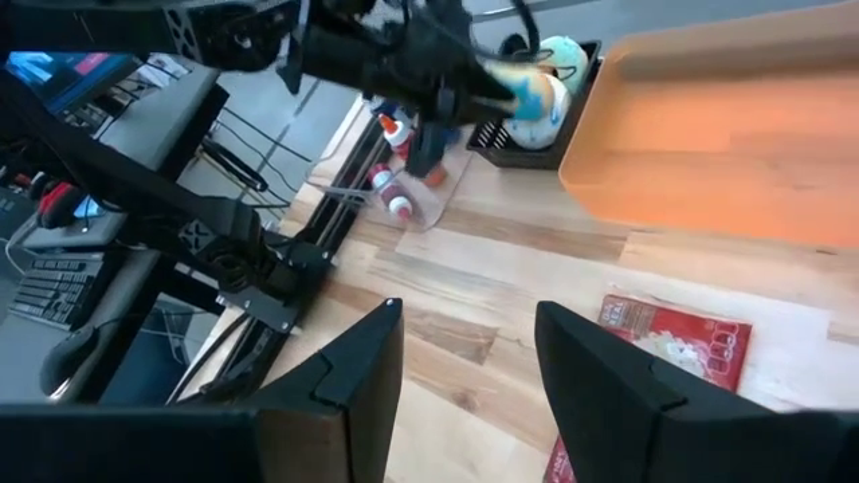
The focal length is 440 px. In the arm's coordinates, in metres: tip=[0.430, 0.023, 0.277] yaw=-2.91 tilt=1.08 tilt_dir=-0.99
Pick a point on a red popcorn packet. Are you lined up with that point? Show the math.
Red popcorn packet: at (699, 341)
Spot straight below the gripper: (668, 469)
Error right in the picture: about 0.047 m
Error up in the picture: about 0.079 m
Picture right, in the arm's axes = (cos(yaw), sin(yaw)) = (cos(-2.91), sin(-2.91)) = (-0.973, -0.230)
Picture up, in the arm's axes = (-sin(yaw), cos(yaw)) = (0.230, -0.973)
Move = error right * picture right + error up * picture up = 0.047 * (-0.973, -0.230) + 0.079 * (0.230, -0.973) = (-0.028, -0.088) m
New position = tip + move = (0.430, 0.023) + (-0.028, -0.088) = (0.402, -0.065) m
Length of the move = sqrt((-0.028)^2 + (-0.088)^2) = 0.092 m
Lined up (within 0.02 m)? 0.092 >= 0.02, so no
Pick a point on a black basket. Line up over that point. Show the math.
Black basket: at (490, 142)
Spot straight below the gripper: (668, 469)
Error right in the picture: about -0.085 m
Error up in the picture: about 0.349 m
Picture right, in the arm's axes = (cos(yaw), sin(yaw)) = (cos(-2.91), sin(-2.91)) = (-0.973, -0.230)
Picture up, in the arm's axes = (-sin(yaw), cos(yaw)) = (0.230, -0.973)
Move = error right * picture right + error up * picture up = -0.085 * (-0.973, -0.230) + 0.349 * (0.230, -0.973) = (0.163, -0.320) m
New position = tip + move = (0.430, 0.023) + (0.163, -0.320) = (0.593, -0.297) m
Length of the move = sqrt(0.163^2 + (-0.320)^2) = 0.359 m
Lined up to begin with (within 0.02 m)? 0.359 >= 0.02, so no
